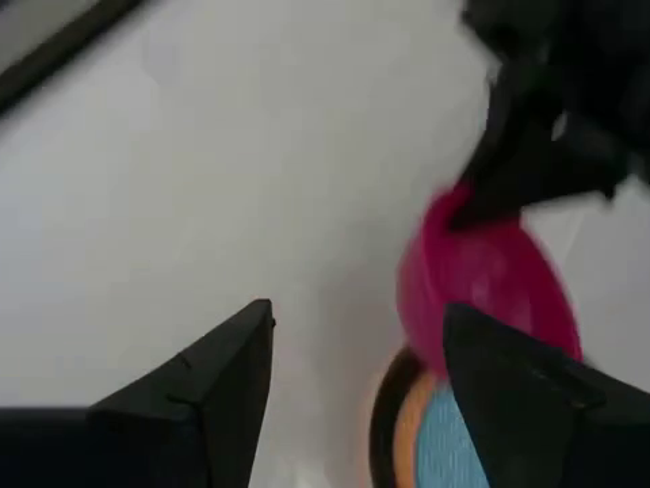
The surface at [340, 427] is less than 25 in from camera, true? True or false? True
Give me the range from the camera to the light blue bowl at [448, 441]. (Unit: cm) 31.1 cm
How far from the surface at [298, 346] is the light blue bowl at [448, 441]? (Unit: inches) 5.0 in
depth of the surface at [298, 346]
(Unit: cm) 33.0 cm
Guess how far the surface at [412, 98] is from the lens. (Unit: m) 0.432 m
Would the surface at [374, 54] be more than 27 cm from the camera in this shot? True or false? True
